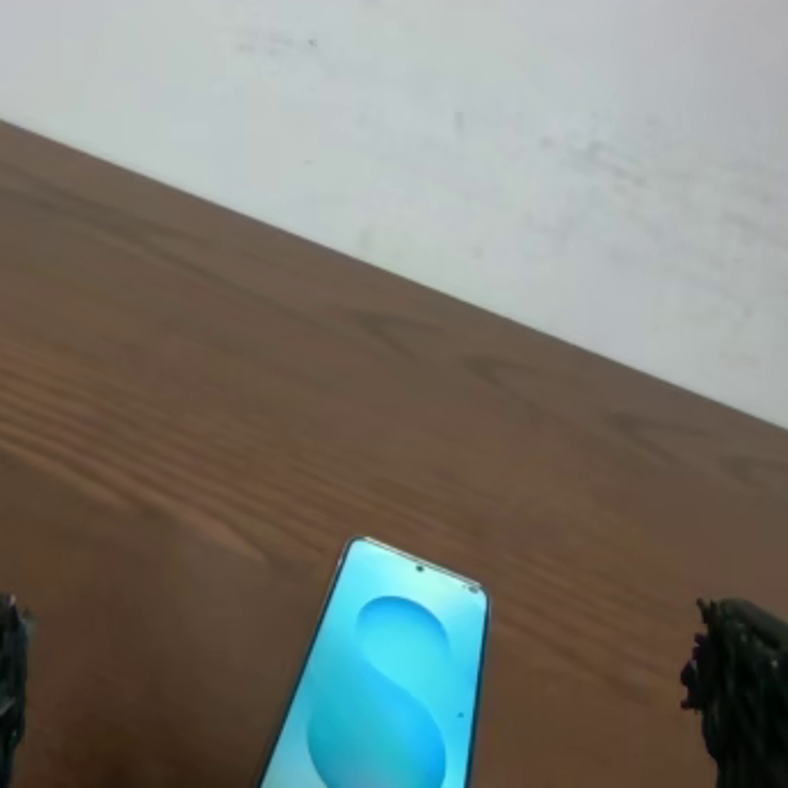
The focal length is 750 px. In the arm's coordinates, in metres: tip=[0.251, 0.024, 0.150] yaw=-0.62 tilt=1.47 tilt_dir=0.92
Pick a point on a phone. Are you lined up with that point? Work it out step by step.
Phone: pixel (378, 732)
Where the gripper would land if it went straight down: below the image
Gap right in the image: about 0.061 m
Gap up in the image: about 0.093 m
Image right, in the arm's axes = (cos(yaw), sin(yaw)) = (cos(-0.62), sin(-0.62)) = (0.814, -0.581)
Image up, in the arm's axes = (-sin(yaw), cos(yaw)) = (0.581, 0.814)
Move = gap right * image right + gap up * image up = 0.061 * (0.814, -0.581) + 0.093 * (0.581, 0.814) = (0.104, 0.040) m
Target = tip + move = (0.251, 0.024) + (0.104, 0.040) = (0.355, 0.064) m
Distance to move = sqrt(0.104^2 + 0.040^2) = 0.111 m
Lined up (within 0.02 m)? 0.111 >= 0.02, so no
